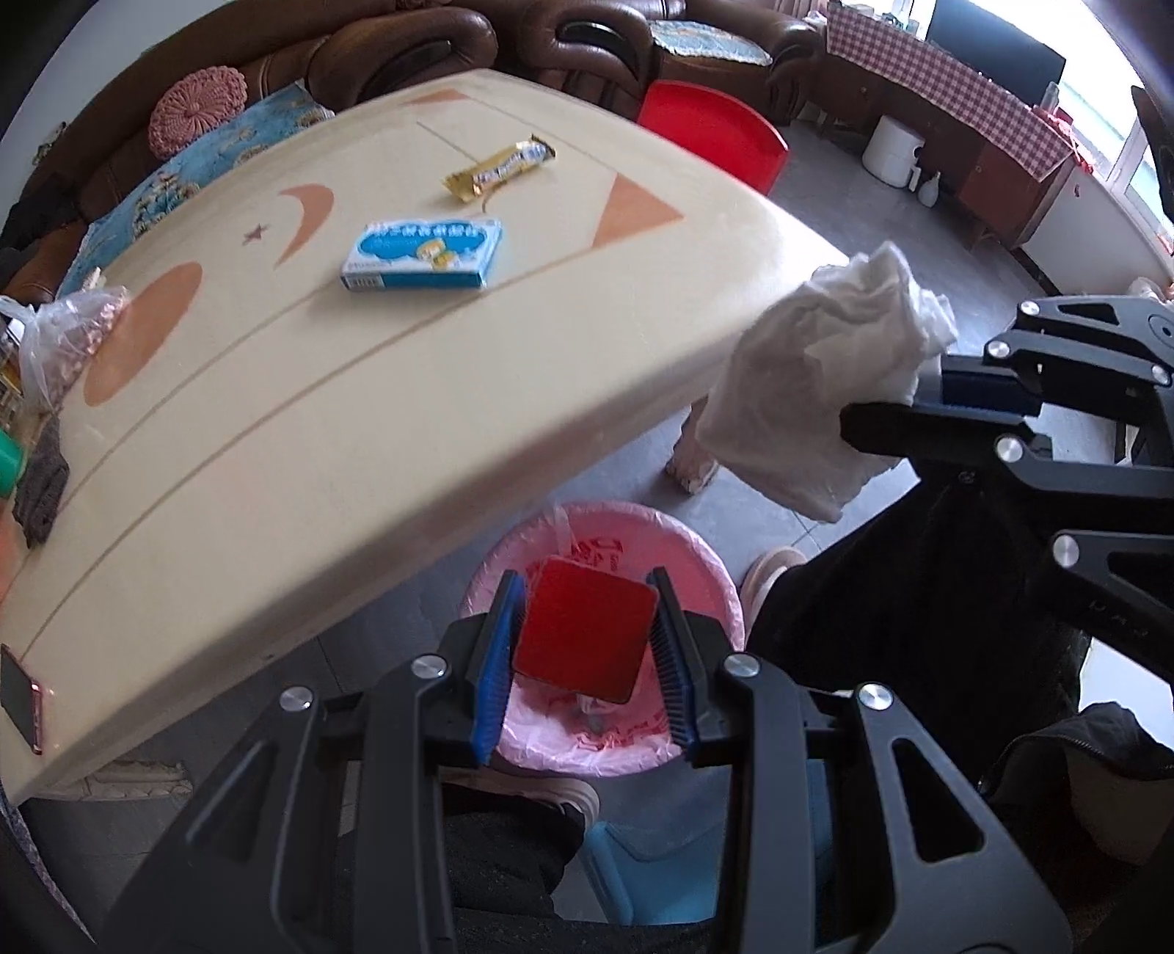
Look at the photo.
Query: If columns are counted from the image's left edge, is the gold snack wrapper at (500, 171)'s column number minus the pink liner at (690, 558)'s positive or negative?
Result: negative
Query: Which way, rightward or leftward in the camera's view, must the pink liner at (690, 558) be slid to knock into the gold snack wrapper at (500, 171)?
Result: leftward
